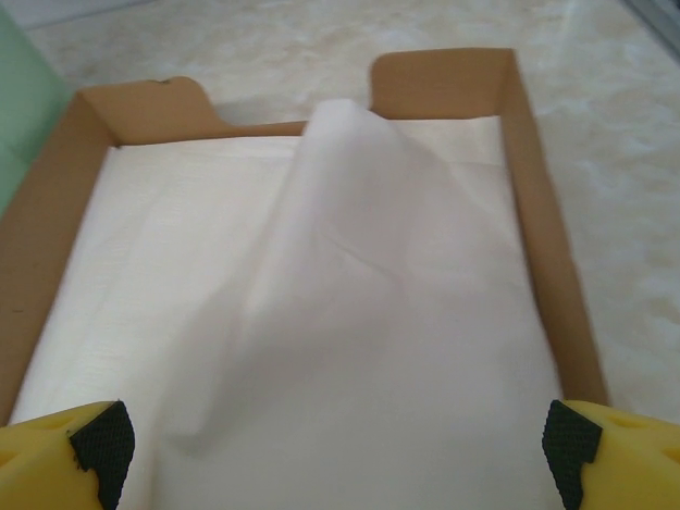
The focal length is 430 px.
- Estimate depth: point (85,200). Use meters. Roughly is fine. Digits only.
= 0.21
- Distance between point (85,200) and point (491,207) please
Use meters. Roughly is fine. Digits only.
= 0.19
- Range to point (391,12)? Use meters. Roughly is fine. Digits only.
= 0.31
